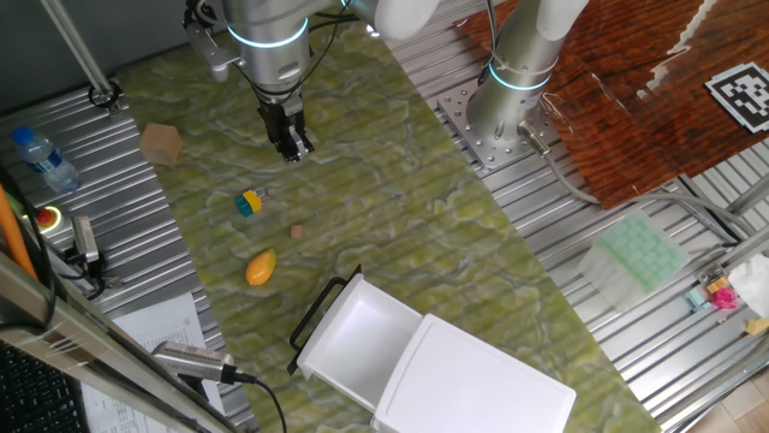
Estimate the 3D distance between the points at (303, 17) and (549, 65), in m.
0.55
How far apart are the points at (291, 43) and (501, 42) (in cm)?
48.7
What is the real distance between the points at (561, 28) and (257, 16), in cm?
56.2
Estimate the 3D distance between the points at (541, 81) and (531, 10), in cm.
18.4
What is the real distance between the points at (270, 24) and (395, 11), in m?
0.15
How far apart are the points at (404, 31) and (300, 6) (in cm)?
12.8
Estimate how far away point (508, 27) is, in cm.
99.7
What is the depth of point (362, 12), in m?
0.64
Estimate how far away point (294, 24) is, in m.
0.67
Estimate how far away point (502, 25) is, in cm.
102.0
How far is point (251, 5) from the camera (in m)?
0.62
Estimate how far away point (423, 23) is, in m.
0.67
